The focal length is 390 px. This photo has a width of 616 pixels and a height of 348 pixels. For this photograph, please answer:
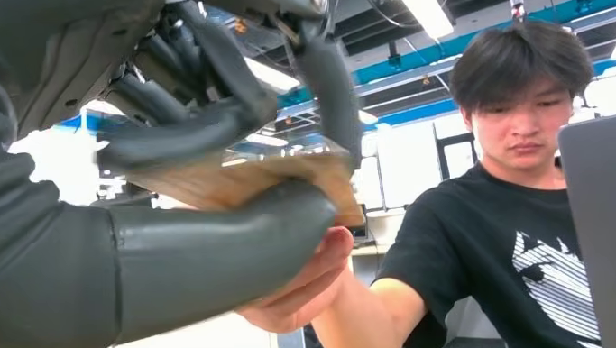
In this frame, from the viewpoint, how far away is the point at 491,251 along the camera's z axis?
0.59 m

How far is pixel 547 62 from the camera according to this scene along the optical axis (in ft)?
1.73

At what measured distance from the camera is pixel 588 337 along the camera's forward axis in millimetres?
516

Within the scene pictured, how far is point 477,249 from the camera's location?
1.947ft
